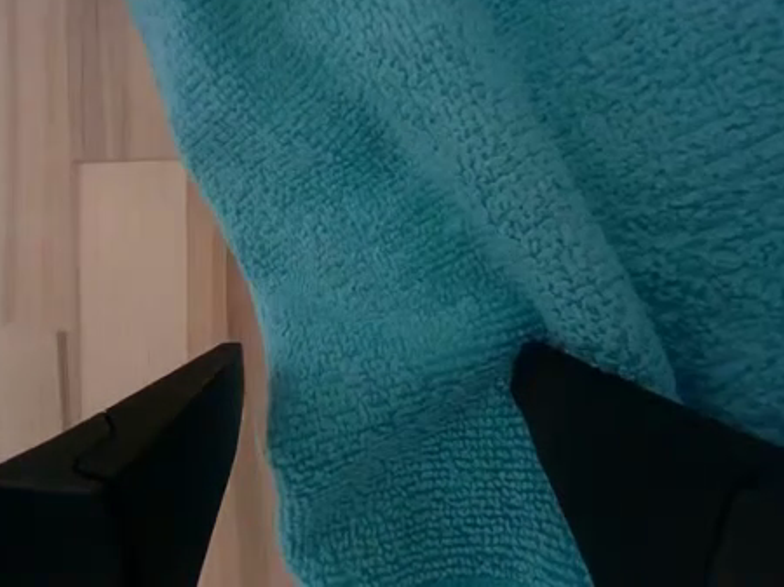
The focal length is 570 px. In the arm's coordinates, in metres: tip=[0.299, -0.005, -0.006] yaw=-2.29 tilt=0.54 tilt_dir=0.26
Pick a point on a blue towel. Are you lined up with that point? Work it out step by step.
Blue towel: at (556, 152)
Where the gripper would land: (409, 369)
Error right in the image ≈ 0.028 m
Error up in the image ≈ 0.041 m
Image right, in the arm's axes = (cos(yaw), sin(yaw)) = (cos(-2.29), sin(-2.29)) = (-0.659, -0.752)
Image up, in the arm's axes = (-sin(yaw), cos(yaw)) = (0.752, -0.659)
Move = error right × image right + error up × image up = 0.028 × (-0.659, -0.752) + 0.041 × (0.752, -0.659) = (0.012, -0.048) m
Target = tip + move = (0.299, -0.005) + (0.012, -0.048) = (0.311, -0.053) m
Distance to move = √(0.012² + (-0.048)²) = 0.049 m
Lined up (within 0.02 m)? 0.049 ≥ 0.02, so no
